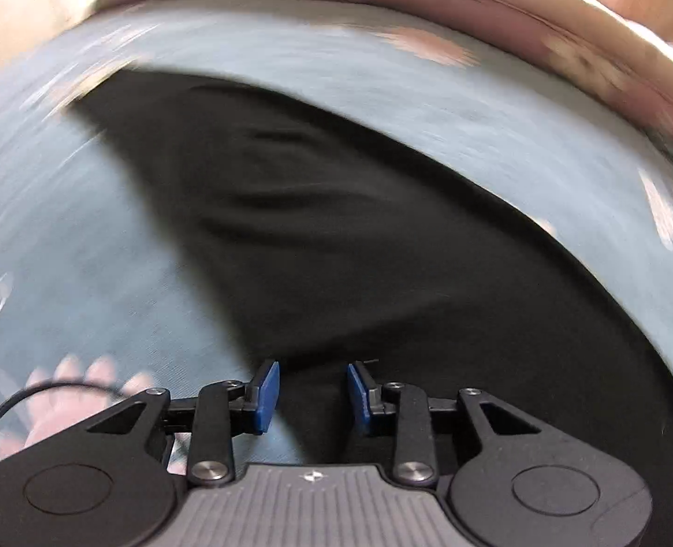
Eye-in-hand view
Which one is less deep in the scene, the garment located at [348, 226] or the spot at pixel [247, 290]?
the spot at pixel [247, 290]
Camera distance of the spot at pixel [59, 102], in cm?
about 30.0 cm
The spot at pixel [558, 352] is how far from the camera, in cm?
about 16.5 cm
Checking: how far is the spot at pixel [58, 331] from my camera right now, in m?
about 0.152 m
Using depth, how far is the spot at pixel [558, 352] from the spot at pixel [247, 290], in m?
about 0.177 m
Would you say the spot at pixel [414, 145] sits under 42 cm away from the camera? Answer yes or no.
yes
